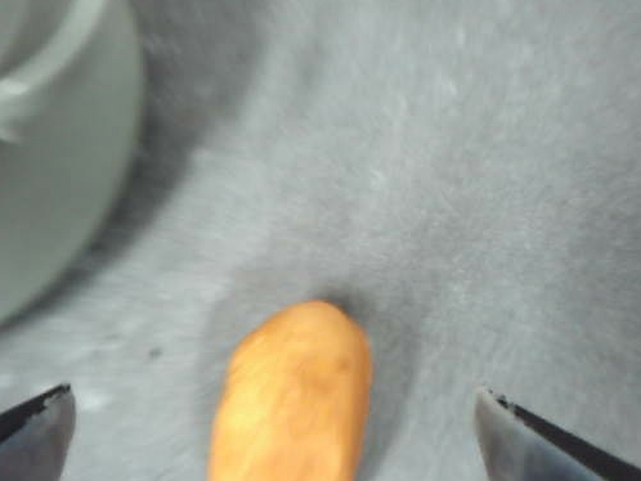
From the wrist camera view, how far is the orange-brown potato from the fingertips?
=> Around 6.6 cm
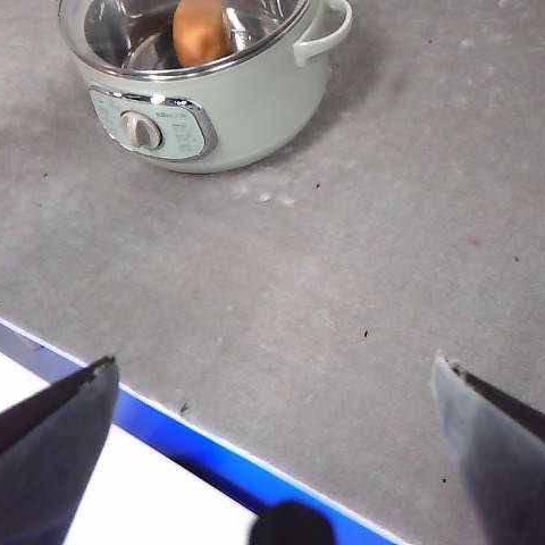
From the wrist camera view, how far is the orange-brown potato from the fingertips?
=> Around 44.3 cm
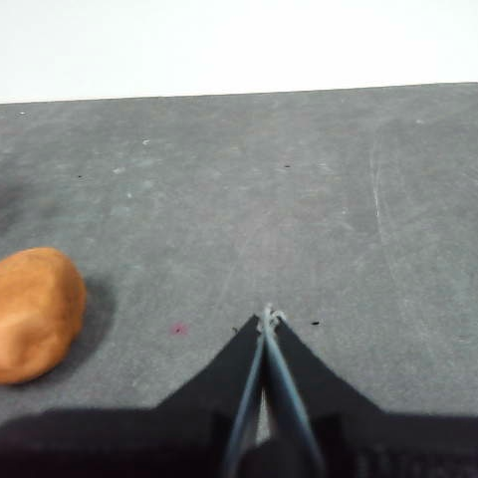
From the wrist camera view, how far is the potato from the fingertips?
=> Around 16.6 cm
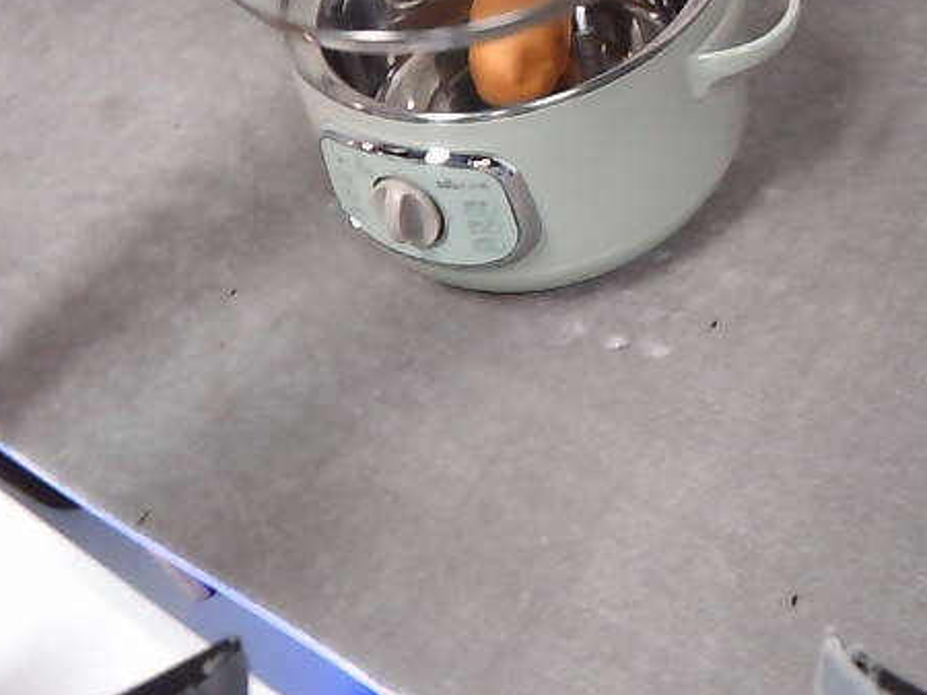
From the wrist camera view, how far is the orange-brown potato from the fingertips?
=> Around 44.1 cm
